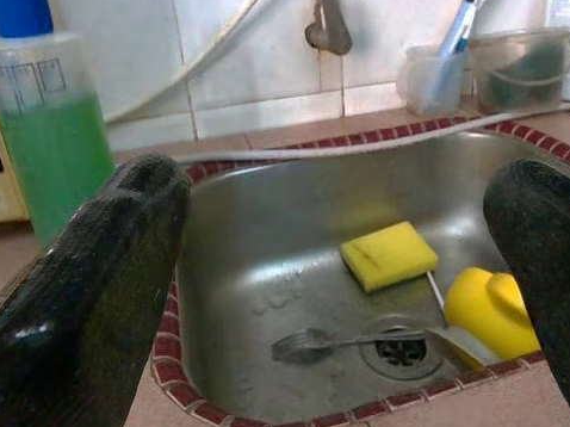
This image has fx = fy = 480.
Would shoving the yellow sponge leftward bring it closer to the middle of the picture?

Yes.

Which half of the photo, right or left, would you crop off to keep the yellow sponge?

Left.

